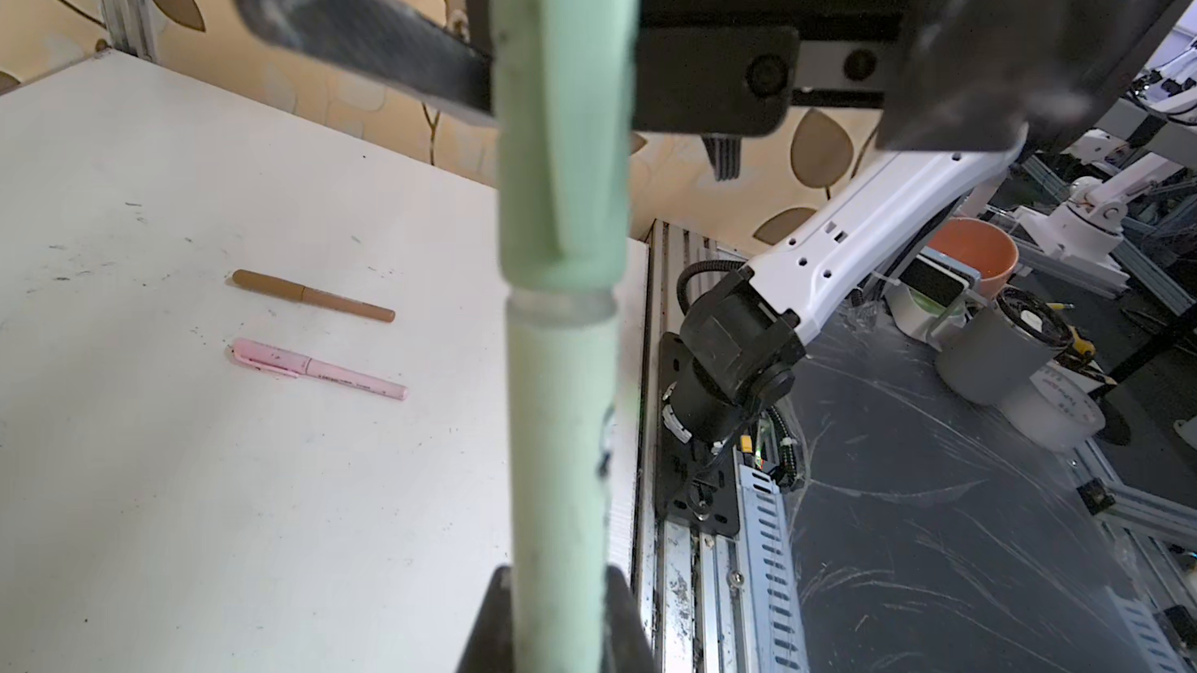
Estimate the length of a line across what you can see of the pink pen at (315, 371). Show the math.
Physical size ≈ 13.8 cm
Endpoints: (232, 348), (404, 397)
Size in the image = √((404 - 232)² + (397 - 348)²) = 179 px
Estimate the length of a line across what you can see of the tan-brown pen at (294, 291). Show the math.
Physical size ≈ 14.2 cm
Endpoints: (231, 275), (394, 318)
Size in the image = √((394 - 231)² + (318 - 275)²) = 169 px
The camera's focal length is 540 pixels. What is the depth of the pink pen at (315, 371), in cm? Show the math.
Depth = focal length · physical size / size in the image = 540 · 13.8 / 179 = 41.6 cm
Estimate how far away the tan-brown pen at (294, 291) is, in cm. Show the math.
Depth = focal length · physical size / size in the image = 540 · 14.2 / 169 = 45.4 cm
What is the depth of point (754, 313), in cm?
42.1
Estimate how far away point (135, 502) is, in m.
0.337
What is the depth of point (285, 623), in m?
0.316
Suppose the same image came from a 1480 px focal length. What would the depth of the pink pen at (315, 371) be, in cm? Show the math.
Depth = focal length · physical size / size in the image = 1480 · 13.8 / 179 = 114.1 cm
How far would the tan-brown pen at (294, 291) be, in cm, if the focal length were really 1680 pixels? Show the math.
Depth = focal length · physical size / size in the image = 1680 · 14.2 / 169 = 141.2 cm
